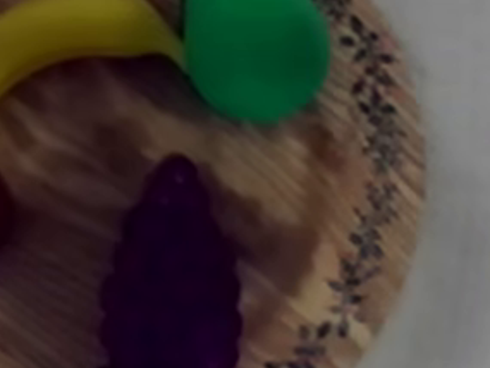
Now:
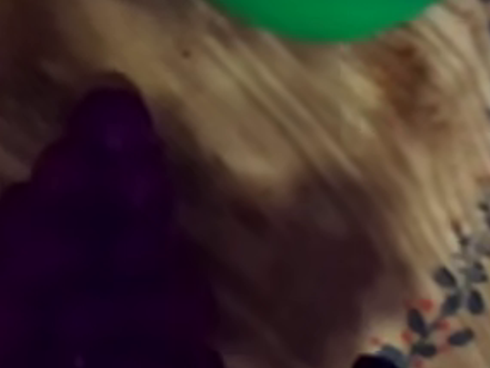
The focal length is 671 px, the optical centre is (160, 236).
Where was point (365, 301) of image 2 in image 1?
[315, 258]
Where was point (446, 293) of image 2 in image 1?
[358, 247]
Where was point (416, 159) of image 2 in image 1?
[330, 179]
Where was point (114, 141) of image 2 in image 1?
[179, 179]
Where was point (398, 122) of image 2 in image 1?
[318, 162]
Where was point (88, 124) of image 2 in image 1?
[167, 173]
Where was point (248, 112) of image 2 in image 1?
[243, 166]
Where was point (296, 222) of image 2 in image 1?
[273, 219]
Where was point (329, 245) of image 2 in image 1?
[292, 229]
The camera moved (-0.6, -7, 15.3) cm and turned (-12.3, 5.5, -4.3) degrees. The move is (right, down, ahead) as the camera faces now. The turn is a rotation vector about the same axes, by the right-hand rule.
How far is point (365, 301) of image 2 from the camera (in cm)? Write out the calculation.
In image 1: (315, 258)
Lens distortion: too large to triangulate
Depth ≈ 16.3 cm
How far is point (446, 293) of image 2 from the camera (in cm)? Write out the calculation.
In image 1: (358, 247)
Lens distortion: too large to triangulate
Depth ≈ 15.9 cm
